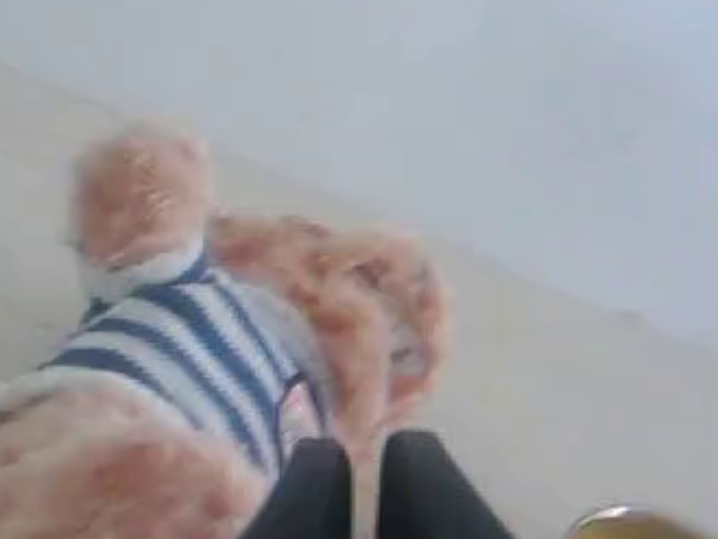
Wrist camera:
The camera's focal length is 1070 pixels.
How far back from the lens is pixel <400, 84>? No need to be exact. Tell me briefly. Roughly 0.66 meters.
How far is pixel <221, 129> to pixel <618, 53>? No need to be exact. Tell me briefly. Roughly 0.25 meters.
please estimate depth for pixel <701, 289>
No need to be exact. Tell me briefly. It's 0.73 meters away.
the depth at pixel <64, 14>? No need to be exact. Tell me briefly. Roughly 0.65 meters from the viewpoint.
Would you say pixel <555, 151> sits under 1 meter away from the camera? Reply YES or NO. YES.
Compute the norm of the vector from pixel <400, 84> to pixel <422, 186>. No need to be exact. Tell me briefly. 0.07 meters
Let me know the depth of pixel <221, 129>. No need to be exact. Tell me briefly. Looks like 0.69 meters.
